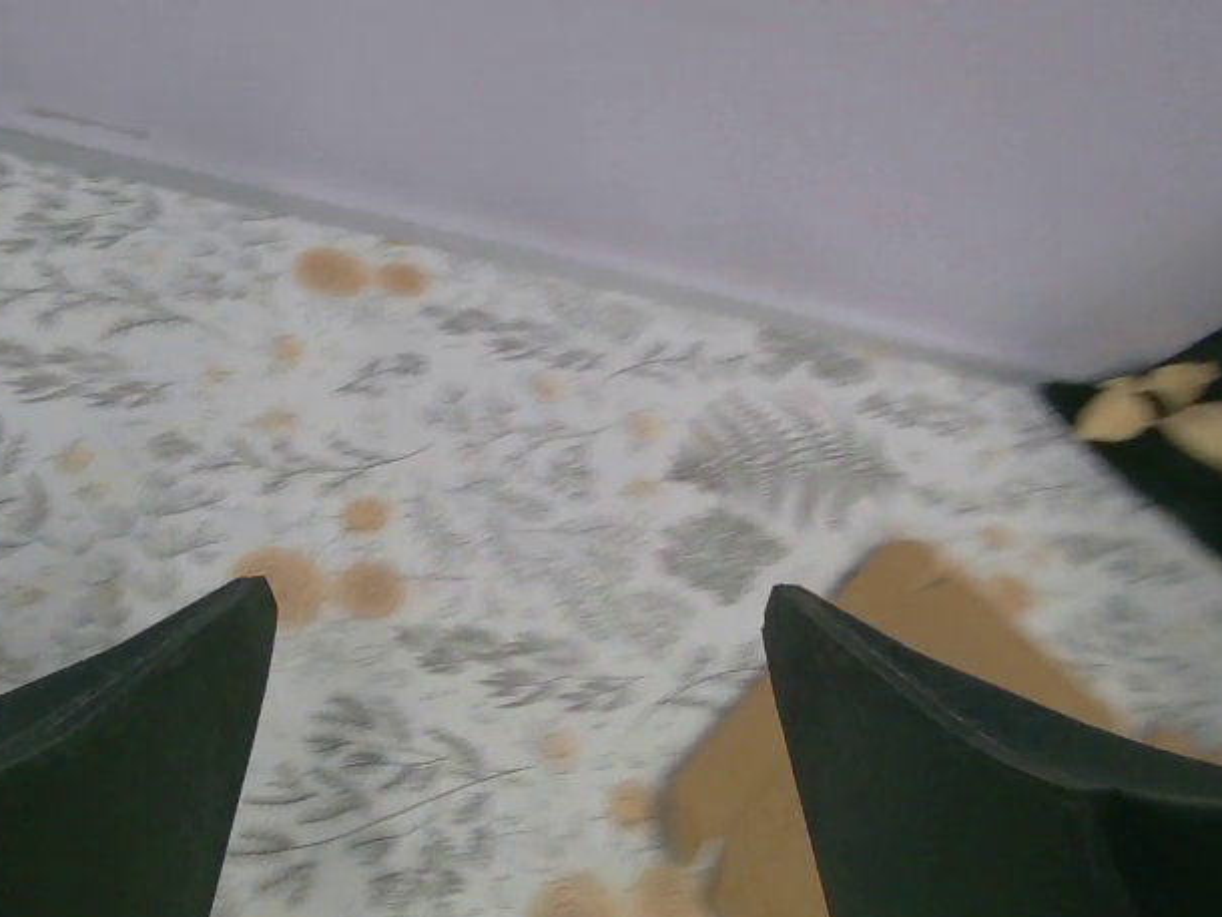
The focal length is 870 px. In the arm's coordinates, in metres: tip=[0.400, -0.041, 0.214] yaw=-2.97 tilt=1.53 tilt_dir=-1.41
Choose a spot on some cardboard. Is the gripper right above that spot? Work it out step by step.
Cardboard: pixel (729, 801)
Going straight down, the gripper lands at: (380, 884)
Gap right in the picture ≈ 0.144 m
Gap up in the picture ≈ 0.042 m
Picture right, in the arm's axes = (cos(yaw), sin(yaw)) = (cos(-2.97), sin(-2.97)) = (-0.985, -0.171)
Picture up, in the arm's axes = (-sin(yaw), cos(yaw)) = (0.171, -0.985)
Move = gap right * picture right + gap up * picture up = 0.144 * (-0.985, -0.171) + 0.042 * (0.171, -0.985) = (-0.135, -0.066) m
Goal = tip + move = (0.400, -0.041) + (-0.135, -0.066) = (0.265, -0.107) m
Distance to move = sqrt((-0.135)^2 + (-0.066)^2) = 0.150 m
Lined up (within 0.02 m)? 0.150 >= 0.02, so no
